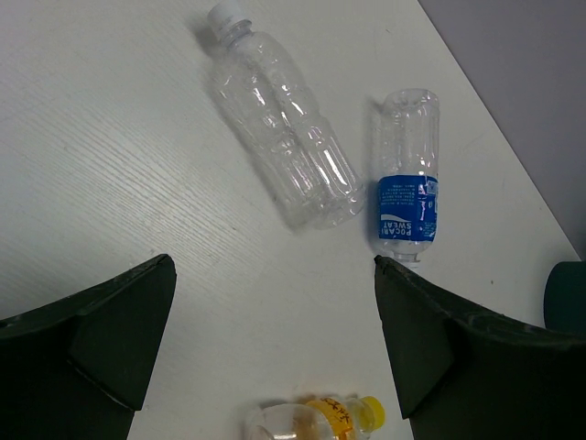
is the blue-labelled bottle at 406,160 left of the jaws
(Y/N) N
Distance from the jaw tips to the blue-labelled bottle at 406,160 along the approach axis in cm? 21.9 cm from the fingertips.
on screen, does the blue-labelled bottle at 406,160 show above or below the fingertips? In the picture, the blue-labelled bottle at 406,160 is above the fingertips.
